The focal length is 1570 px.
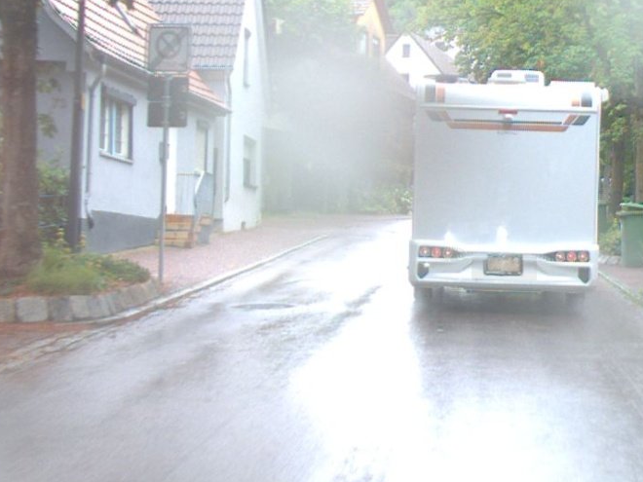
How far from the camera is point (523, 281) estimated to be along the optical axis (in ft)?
59.1

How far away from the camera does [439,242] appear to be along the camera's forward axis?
1808 centimetres

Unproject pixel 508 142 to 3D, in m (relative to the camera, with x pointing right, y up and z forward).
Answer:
(2.15, 1.08, 18.03)

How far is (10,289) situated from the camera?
54.8ft

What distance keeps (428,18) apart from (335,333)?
15.6 metres

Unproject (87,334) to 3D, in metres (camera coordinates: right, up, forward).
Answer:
(-2.26, -0.86, 15.78)

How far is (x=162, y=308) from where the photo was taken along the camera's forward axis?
1893 cm

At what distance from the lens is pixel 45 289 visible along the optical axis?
17.0 meters

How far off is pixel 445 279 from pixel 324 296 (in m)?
2.77

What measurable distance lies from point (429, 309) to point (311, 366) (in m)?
5.65

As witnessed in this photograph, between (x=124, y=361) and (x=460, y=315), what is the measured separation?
5478mm

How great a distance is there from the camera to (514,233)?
59.2ft

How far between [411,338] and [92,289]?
3.89 metres

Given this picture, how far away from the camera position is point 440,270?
1807 cm

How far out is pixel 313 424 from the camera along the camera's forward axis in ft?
32.4

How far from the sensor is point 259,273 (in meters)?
26.0

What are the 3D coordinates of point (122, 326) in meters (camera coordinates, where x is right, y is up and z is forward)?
(-2.03, -0.84, 16.70)
